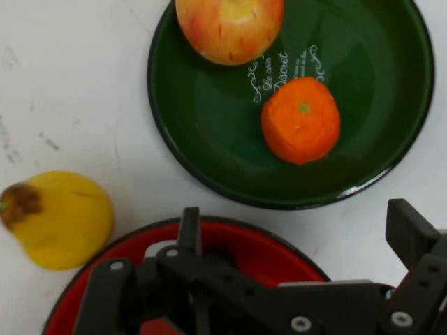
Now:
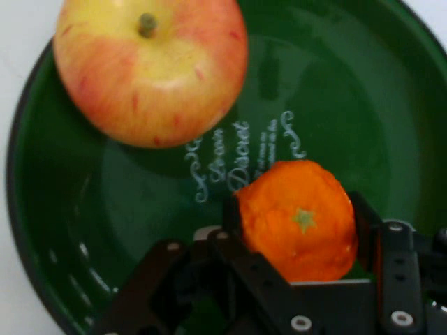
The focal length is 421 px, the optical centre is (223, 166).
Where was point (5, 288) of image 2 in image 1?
[150, 150]
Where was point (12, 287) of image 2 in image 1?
[154, 150]
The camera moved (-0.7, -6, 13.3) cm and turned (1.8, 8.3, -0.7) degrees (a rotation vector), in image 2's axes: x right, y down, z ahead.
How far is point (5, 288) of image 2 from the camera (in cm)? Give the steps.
Match in image 1: (150, 150)
Lens distortion: small
With the camera's turn undone = (150, 150) rotated by (-1.8, -8.3, 0.7) degrees = (85, 162)
Disparity in y = 162 − 288 = -126 px
Pixels from centre = 162 − 166 = -4 px
Depth = (focal length × move down − pixels from centre × move ahead) ÷ disparity = (421 × (-6) − (-4) × 13.3) ÷ (-126) = (-2526 − (-53.2)) ÷ (-126) = -2472.8 ÷ (-126) = 19.6 cm
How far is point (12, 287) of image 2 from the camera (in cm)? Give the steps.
Match in image 1: (154, 150)
Lens distortion: small
With the camera's turn undone = (154, 150) rotated by (-1.8, -8.3, 0.7) degrees = (90, 162)
Disparity in y = 162 − 287 = -125 px
Pixels from centre = 162 − 166 = -4 px
Depth = (focal length × move down − pixels from centre × move ahead) ÷ disparity = (421 × (-6) − (-4) × 13.3) ÷ (-125) = (-2526 − (-53.2)) ÷ (-125) = -2472.8 ÷ (-125) = 19.8 cm
